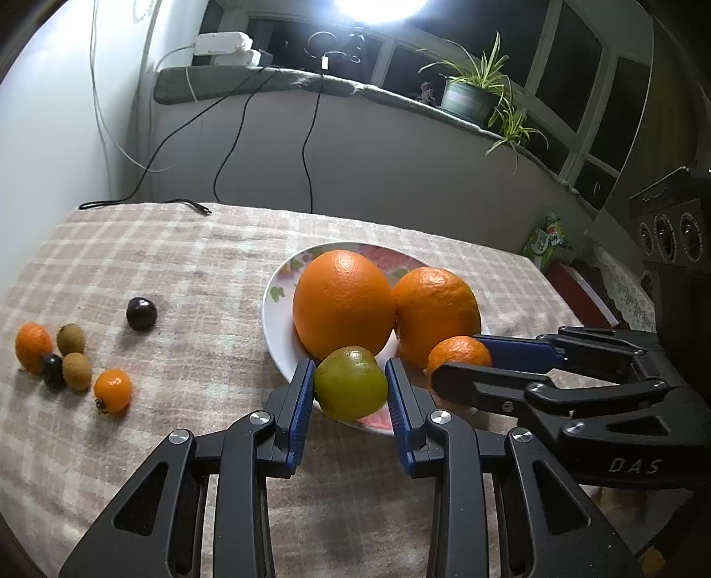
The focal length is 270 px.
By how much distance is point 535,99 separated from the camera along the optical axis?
40.43 inches

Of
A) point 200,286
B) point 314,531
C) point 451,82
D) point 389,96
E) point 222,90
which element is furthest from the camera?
point 451,82

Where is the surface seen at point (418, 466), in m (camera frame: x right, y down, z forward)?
(0.019, 0.049, 0.066)

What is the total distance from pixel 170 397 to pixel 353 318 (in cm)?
12.2

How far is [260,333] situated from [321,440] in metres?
0.089

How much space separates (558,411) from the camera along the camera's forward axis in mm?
67

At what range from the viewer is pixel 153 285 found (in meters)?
0.189

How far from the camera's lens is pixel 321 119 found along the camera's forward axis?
0.465 metres

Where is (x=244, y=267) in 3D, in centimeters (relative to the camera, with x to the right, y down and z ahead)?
(-9.7, -2.6, 23.6)

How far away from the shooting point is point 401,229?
1.238 ft

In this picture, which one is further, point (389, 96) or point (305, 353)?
point (389, 96)

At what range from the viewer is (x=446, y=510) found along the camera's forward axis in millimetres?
45

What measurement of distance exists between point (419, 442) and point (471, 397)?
3.9 centimetres

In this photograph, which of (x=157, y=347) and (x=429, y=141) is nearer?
(x=157, y=347)

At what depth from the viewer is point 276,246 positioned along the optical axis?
273mm

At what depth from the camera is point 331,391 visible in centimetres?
10.5

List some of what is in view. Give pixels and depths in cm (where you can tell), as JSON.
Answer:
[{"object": "cable", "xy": [197, 206]}, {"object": "potted plant", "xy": [471, 96], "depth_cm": 49.9}, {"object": "plate", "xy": [272, 311], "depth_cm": 17.0}, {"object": "green fruit", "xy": [351, 383], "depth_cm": 10.4}, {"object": "dark plum", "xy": [141, 314], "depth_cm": 15.5}, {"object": "dark berry", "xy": [52, 368]}]

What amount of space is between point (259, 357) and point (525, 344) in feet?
0.542
